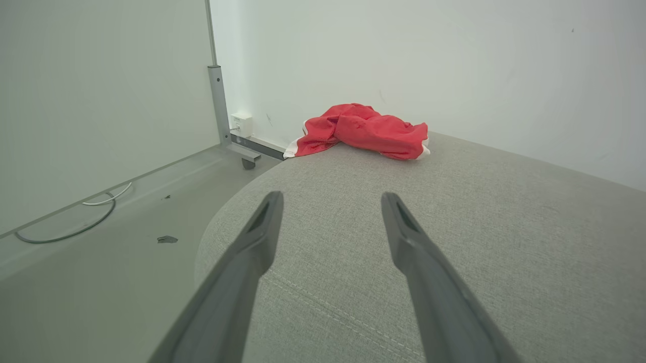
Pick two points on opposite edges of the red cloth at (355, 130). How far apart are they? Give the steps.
Physical span ≈ 20.8 cm
Edge pixels: (303, 130), (427, 132)
Apparent span = √((427 − 303)² + (132 − 130)²) = 124 px
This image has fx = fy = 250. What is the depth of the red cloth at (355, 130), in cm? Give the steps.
Depth = focal length × physical span ÷ apparent span = 250 × 20.8 ÷ 124 = 41.9 cm
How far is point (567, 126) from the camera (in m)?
0.574
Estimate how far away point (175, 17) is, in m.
0.738
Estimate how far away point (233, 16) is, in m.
0.927
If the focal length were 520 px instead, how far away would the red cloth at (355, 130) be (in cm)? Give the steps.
Depth = focal length × physical span ÷ apparent span = 520 × 20.8 ÷ 124 = 87.2 cm
